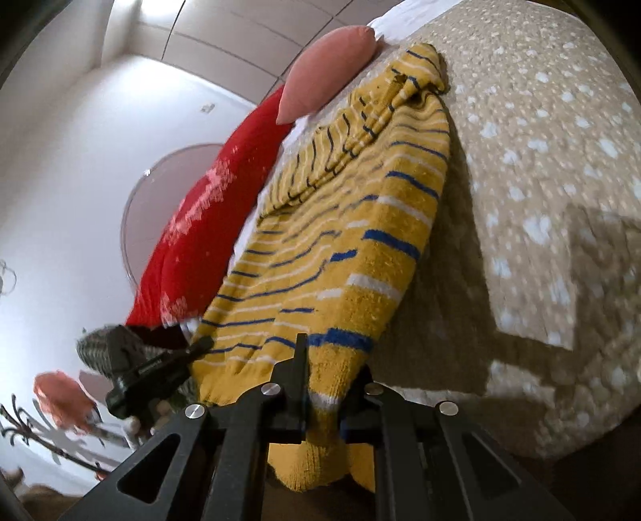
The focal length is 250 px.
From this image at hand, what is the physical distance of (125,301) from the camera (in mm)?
1298

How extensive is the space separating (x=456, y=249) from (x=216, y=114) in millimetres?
2469

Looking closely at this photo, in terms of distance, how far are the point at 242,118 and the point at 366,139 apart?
7.713 ft

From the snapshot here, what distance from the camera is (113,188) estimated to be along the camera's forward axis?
4.250 ft

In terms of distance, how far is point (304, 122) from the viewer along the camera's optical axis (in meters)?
0.74

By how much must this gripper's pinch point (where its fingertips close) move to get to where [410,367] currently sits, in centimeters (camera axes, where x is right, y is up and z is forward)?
(5.7, -2.0, 0.9)

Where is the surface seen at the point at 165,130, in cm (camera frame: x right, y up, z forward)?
(-129.3, 124.8, 153.1)

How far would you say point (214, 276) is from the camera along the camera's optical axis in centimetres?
70.2

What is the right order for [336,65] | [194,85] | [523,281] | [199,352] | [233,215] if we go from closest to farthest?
[523,281]
[199,352]
[336,65]
[233,215]
[194,85]

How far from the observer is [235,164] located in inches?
28.56

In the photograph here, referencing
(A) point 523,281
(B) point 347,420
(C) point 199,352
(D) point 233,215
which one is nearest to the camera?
(B) point 347,420

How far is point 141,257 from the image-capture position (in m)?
1.23

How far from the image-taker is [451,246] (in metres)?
0.14

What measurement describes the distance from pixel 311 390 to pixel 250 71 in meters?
2.66

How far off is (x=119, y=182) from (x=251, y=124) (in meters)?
1.34

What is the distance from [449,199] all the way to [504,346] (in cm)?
11.0

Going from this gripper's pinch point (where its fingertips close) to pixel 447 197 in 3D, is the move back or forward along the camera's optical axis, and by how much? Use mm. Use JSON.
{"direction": "forward", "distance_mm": 28}

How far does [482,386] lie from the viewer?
0.314 ft

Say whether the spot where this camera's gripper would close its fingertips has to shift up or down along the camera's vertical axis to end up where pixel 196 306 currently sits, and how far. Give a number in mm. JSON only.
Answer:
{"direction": "down", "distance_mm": 55}

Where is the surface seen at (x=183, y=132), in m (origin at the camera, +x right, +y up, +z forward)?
(-1.143, 1.233, 1.626)

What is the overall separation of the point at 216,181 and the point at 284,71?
187.9cm

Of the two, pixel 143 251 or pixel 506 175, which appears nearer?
pixel 506 175

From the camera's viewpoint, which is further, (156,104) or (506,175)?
(156,104)

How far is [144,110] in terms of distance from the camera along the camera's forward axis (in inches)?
55.32

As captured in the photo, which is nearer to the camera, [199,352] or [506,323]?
[506,323]

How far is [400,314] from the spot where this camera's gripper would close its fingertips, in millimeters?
66

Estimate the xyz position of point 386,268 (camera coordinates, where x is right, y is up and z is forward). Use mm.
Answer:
(29, 3, 101)
